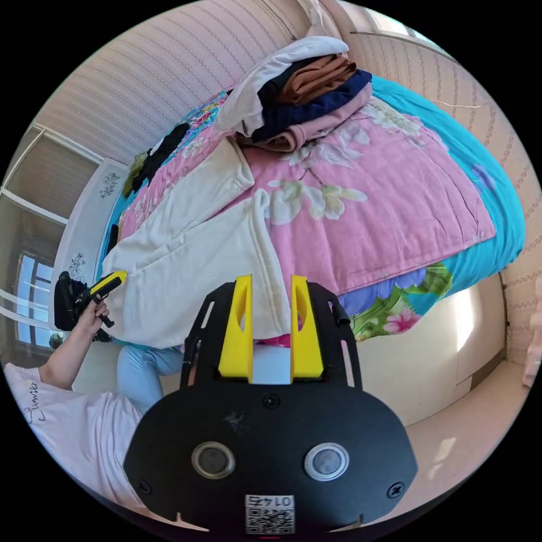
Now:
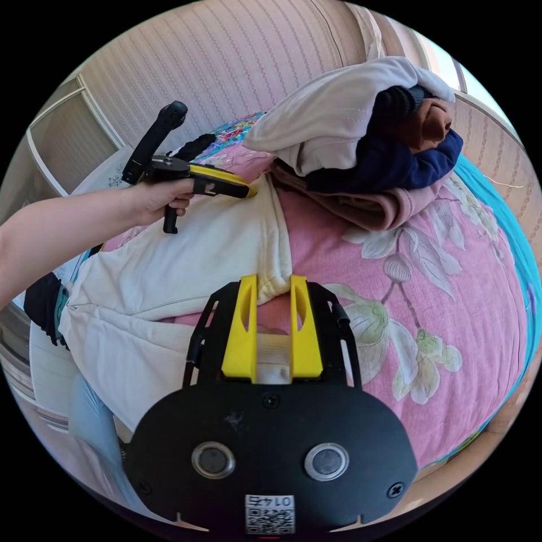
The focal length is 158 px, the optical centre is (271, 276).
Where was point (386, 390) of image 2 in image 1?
[309, 216]
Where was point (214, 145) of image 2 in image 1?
[190, 132]
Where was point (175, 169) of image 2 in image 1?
moved
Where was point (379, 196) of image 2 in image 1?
[283, 133]
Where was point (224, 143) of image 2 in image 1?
[198, 128]
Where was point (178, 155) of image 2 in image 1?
[159, 150]
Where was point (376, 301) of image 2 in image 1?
[296, 181]
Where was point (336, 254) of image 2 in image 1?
[274, 169]
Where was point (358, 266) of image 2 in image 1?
[285, 170]
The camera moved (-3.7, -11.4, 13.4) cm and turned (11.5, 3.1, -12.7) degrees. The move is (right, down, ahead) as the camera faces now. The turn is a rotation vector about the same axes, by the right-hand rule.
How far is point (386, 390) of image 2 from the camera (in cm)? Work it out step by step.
Match in image 1: (309, 216)
Lens distortion: too large to triangulate
Estimated depth ≈ 8.2 cm
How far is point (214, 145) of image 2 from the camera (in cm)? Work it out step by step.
Match in image 1: (190, 132)
Lens distortion: too large to triangulate
Estimated depth ≈ 58.4 cm
